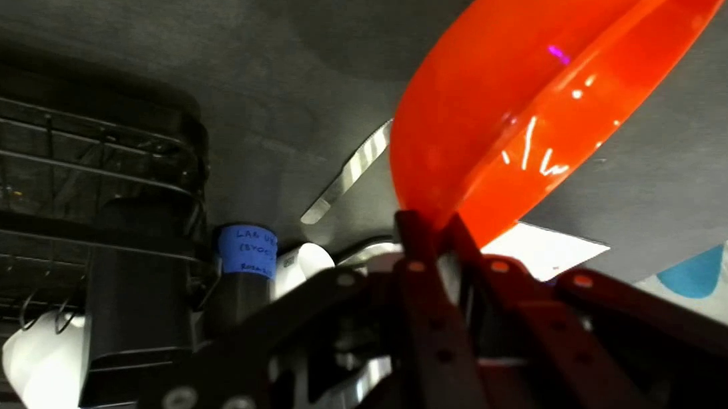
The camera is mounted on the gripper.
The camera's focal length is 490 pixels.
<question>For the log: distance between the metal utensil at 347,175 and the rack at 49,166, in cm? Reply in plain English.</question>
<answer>Just about 20.8 cm.</answer>
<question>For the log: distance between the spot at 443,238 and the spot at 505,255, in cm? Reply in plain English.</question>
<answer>Just about 39.2 cm.</answer>
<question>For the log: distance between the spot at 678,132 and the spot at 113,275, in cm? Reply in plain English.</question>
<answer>Just about 41.3 cm.</answer>
